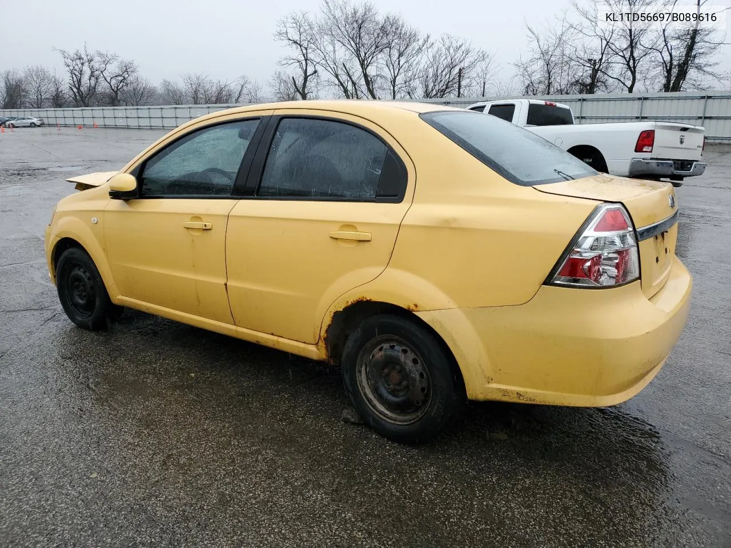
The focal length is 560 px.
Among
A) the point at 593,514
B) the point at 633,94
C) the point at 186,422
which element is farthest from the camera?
the point at 633,94

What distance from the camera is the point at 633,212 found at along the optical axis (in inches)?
95.4

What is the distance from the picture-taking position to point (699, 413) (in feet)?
10.3

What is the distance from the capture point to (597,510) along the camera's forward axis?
2377 millimetres

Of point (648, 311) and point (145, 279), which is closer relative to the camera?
point (648, 311)

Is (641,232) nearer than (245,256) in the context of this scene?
Yes

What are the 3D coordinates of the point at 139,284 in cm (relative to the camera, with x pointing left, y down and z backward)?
(159, 7, -392)

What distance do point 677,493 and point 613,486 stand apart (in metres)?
0.27

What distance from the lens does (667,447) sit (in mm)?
2836

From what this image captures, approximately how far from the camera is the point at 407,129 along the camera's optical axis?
9.21 feet

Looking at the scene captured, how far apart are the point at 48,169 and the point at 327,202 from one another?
17.4 metres

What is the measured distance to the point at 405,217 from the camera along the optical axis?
2.63 m

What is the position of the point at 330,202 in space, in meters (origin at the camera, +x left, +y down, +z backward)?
(0.18, -0.37, -2.93)

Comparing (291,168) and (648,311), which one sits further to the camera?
(291,168)

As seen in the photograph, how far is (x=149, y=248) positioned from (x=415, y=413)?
2150 millimetres

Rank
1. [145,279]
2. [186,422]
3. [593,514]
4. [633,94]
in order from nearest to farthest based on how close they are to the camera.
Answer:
[593,514] → [186,422] → [145,279] → [633,94]

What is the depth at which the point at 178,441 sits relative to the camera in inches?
114

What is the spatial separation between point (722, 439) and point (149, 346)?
12.1ft

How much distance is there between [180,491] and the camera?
2.50 meters

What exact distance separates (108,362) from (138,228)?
0.97 metres

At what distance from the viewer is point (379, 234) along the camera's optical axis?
8.80 feet

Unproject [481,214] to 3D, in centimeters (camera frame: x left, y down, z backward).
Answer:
(-51, -26, -246)

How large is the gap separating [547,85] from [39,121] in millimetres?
46220
